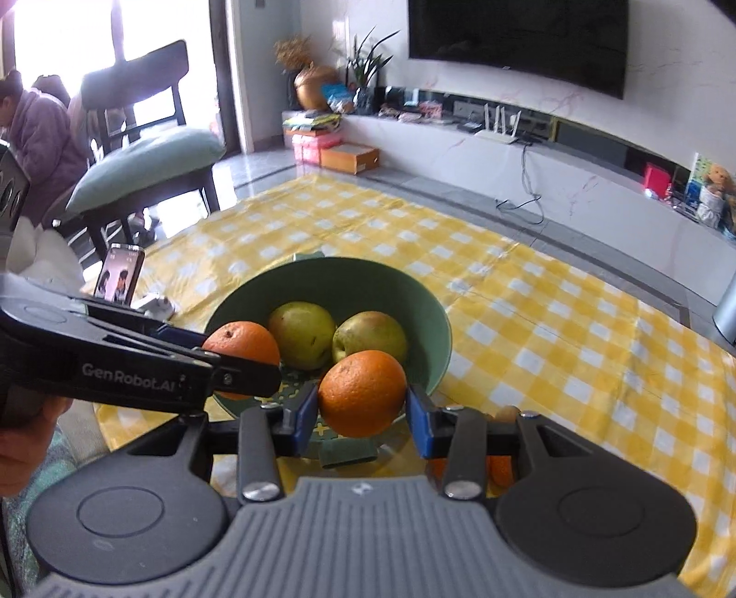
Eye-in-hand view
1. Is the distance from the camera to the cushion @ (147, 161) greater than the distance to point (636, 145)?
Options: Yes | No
No
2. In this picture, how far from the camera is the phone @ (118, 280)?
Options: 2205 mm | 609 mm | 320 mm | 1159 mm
320 mm
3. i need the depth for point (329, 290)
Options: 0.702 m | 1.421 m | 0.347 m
0.347 m
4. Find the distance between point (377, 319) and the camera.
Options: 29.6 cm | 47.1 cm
29.6 cm
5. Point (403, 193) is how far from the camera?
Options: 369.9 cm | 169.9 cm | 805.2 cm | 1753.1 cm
169.9 cm
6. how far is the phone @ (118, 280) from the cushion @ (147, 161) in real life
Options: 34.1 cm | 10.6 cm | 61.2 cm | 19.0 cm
61.2 cm
